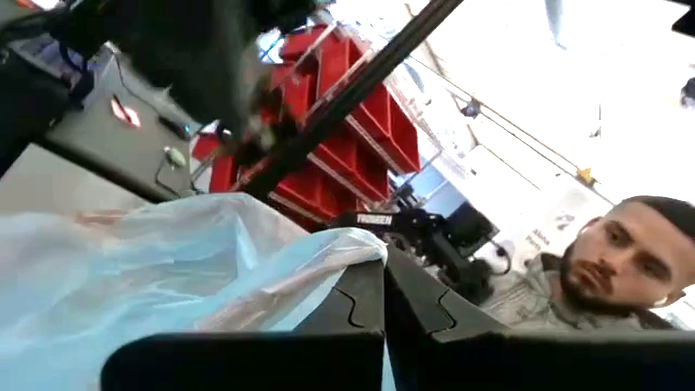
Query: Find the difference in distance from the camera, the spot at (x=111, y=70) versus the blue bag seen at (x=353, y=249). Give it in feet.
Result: 3.5 feet
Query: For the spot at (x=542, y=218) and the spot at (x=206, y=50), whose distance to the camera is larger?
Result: the spot at (x=542, y=218)
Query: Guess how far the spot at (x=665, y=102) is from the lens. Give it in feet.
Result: 7.2 feet
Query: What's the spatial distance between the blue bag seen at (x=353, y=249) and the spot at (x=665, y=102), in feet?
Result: 9.7 feet
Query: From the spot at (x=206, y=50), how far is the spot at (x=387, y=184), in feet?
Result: 8.8 feet
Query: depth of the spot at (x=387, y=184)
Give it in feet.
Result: 9.3 feet
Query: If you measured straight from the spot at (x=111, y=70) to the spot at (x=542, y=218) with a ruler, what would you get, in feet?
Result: 9.0 feet
